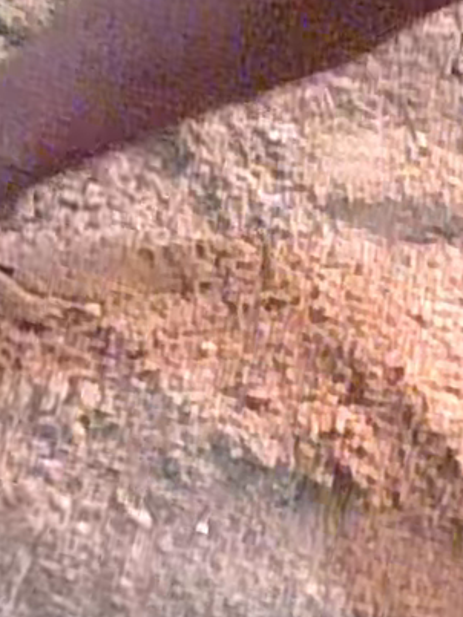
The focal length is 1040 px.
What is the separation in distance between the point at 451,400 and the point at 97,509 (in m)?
0.21

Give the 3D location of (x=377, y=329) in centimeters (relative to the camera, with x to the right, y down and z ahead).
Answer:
(8.7, 1.2, 62.6)

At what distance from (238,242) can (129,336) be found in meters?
0.09

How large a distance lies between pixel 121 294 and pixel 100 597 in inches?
6.98

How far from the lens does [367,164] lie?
670 mm

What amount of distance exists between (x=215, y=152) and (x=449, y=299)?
6.92 inches

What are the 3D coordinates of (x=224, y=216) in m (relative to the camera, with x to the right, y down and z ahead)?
(-0.005, -0.058, 0.654)

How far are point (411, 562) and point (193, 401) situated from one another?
150mm

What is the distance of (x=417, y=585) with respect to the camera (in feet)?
1.93

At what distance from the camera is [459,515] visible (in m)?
0.59

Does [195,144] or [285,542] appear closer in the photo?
[285,542]

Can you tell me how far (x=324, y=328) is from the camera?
0.63 meters

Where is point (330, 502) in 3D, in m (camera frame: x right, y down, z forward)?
(0.055, 0.109, 0.591)

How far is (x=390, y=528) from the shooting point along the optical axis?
593 millimetres

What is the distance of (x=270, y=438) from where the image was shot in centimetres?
59.3

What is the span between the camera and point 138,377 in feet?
2.01

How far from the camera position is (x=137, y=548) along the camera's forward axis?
22.78 inches

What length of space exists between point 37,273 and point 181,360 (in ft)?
0.34

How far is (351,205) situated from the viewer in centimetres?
65.9

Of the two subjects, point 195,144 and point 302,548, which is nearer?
point 302,548
